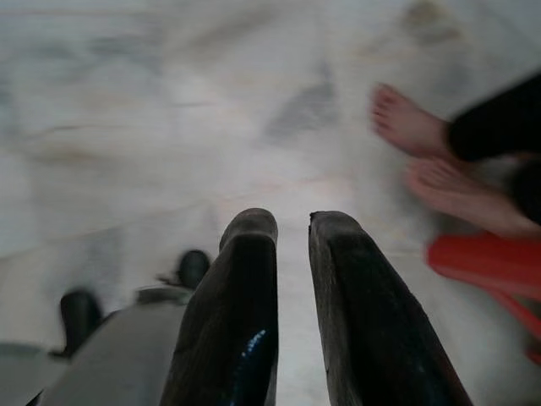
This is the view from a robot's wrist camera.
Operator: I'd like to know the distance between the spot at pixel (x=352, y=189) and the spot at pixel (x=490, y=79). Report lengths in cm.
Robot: 50.1 cm
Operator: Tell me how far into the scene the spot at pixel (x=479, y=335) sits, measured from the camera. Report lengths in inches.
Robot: 32.0 in
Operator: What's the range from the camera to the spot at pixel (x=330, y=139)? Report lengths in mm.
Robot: 677 mm
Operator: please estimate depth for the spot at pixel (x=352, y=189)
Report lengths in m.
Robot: 0.683 m
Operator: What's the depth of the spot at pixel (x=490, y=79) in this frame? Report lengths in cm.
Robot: 84.3 cm
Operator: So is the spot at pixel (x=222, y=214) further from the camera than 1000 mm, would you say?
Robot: no
